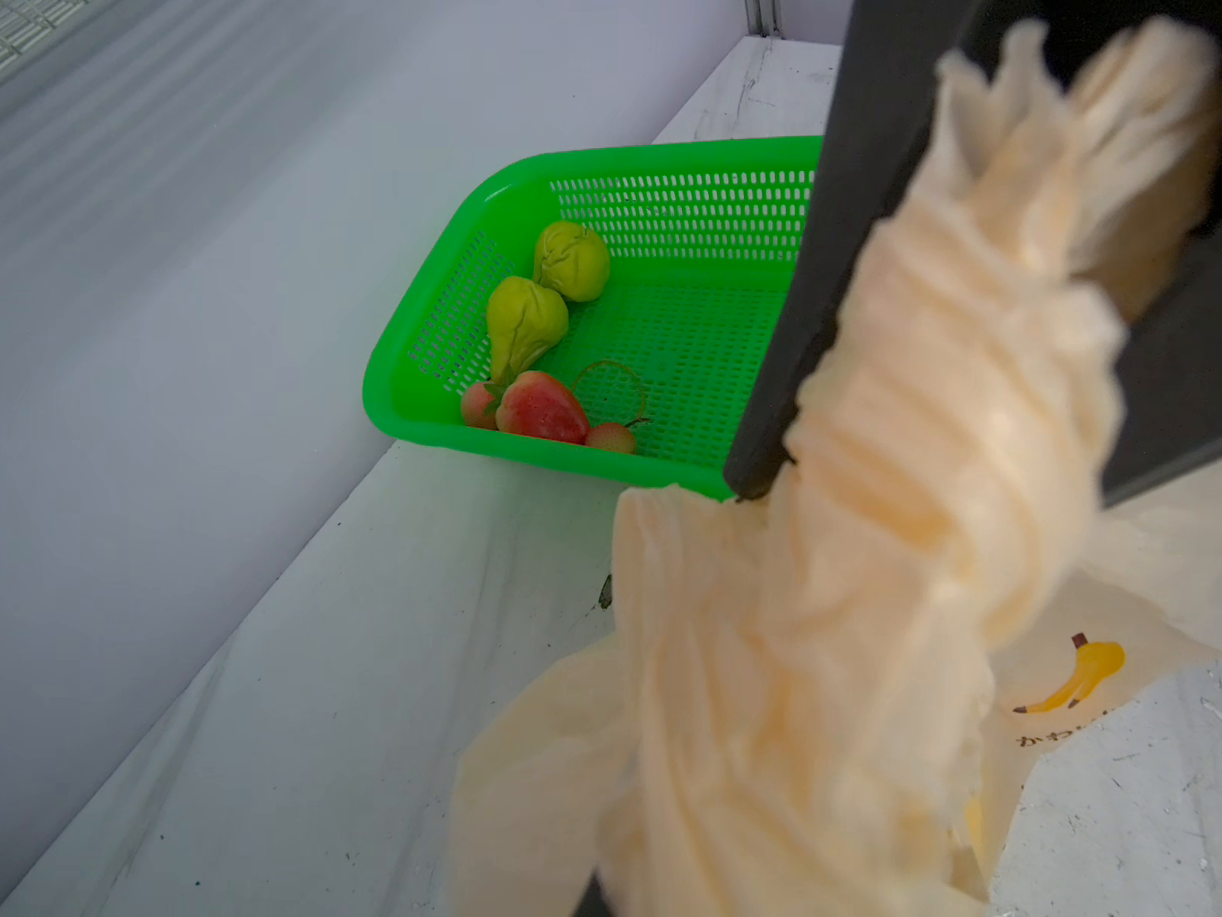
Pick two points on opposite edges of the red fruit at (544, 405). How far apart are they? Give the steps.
Physical size ≈ 6.0 cm
Edge pixels: (502, 398), (583, 412)
Size in the image = √((583 − 502)² + (412 − 398)²) = 82 px
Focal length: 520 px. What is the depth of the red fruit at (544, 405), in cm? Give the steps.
Distance = focal length × physical size ÷ size in the image = 520 × 6.0 ÷ 82 = 38.0 cm
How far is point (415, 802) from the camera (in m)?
0.335
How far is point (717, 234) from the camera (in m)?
0.436
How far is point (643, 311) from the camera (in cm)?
46.3
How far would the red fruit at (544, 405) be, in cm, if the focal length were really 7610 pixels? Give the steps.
Distance = focal length × physical size ÷ size in the image = 7610 × 6.0 ÷ 82 = 556.8 cm
